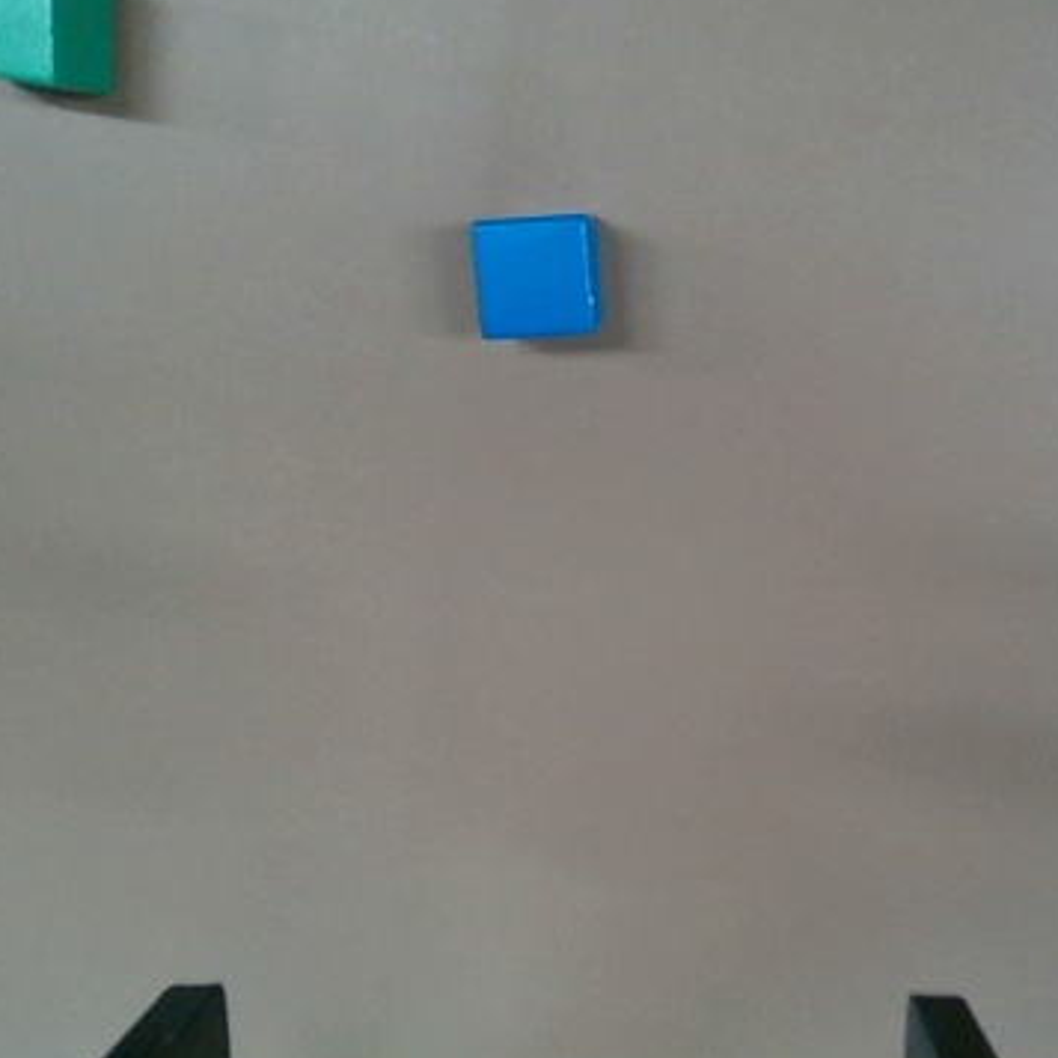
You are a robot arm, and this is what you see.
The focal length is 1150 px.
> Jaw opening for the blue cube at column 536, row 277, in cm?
Around 5.6 centimeters, I'd say.
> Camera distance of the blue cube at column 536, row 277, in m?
About 0.492 meters.
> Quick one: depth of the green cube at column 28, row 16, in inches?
Looks like 18.1 inches.
